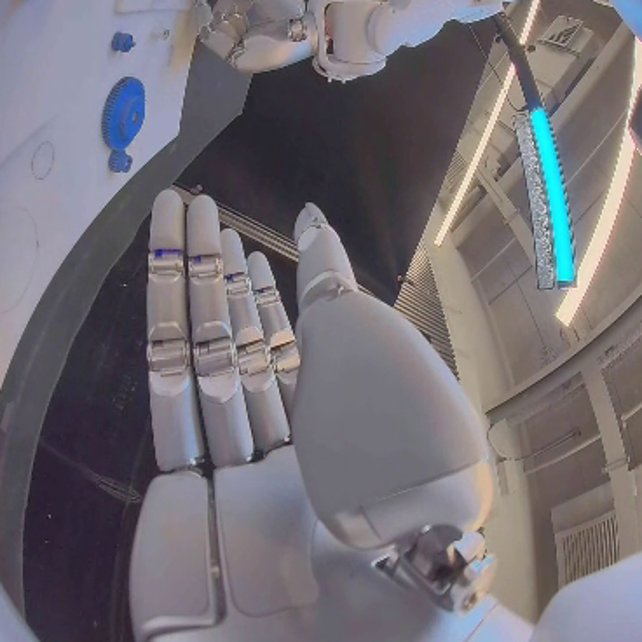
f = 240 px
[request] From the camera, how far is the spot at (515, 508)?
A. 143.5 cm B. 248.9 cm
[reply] A.
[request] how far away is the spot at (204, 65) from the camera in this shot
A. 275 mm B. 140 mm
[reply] A.
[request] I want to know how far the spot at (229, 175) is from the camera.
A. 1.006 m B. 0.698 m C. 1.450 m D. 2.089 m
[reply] A.
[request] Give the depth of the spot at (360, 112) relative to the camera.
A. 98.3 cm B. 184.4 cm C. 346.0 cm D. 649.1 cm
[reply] A.
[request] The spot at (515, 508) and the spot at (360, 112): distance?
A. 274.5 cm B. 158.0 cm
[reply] A.
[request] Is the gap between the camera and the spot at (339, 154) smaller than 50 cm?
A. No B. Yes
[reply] A.
